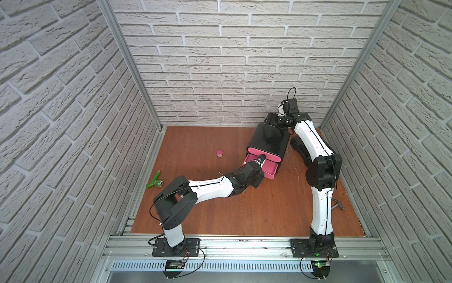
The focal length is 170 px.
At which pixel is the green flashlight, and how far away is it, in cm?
(155, 181), 93.0 cm
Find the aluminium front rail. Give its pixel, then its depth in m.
(215, 249), 0.767 m
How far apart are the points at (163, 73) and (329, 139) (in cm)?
115.7
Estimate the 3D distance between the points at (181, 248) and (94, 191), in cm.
41.3
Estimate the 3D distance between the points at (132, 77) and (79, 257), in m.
0.84
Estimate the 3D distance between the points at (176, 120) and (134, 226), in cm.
70.2
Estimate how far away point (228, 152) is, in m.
1.09
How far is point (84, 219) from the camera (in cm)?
63.7
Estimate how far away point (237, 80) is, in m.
1.00
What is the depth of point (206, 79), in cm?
99.6
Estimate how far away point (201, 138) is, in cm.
116.9
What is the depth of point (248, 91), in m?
1.05
